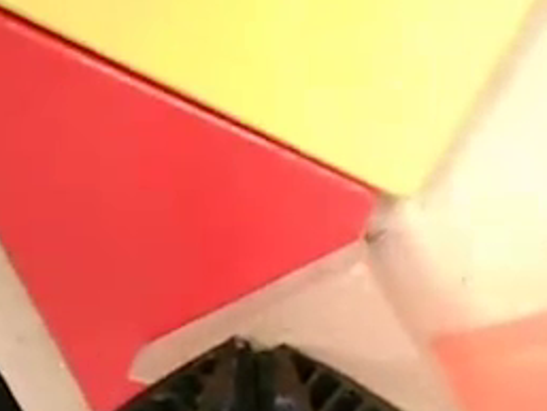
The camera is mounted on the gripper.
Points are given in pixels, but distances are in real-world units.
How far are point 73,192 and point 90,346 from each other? 23 millimetres
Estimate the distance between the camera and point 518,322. 131 millimetres
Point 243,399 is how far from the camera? 120 millimetres
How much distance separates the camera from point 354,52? 112 millimetres
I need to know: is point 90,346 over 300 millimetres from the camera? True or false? false
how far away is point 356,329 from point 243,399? 18 millimetres
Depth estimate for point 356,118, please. 116 millimetres
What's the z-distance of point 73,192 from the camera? 121 millimetres
